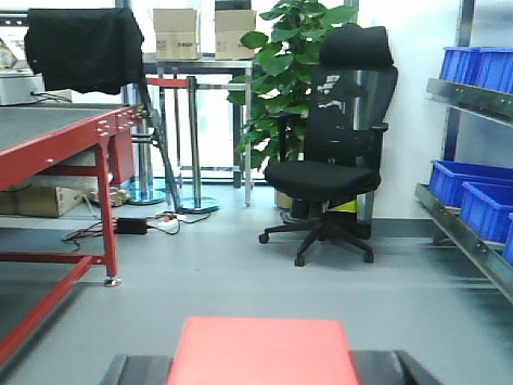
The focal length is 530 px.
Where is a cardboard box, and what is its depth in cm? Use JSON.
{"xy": [178, 42], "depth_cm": 334.0}
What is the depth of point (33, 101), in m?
2.713
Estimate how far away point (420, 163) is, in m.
2.938
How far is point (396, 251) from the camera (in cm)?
287.6
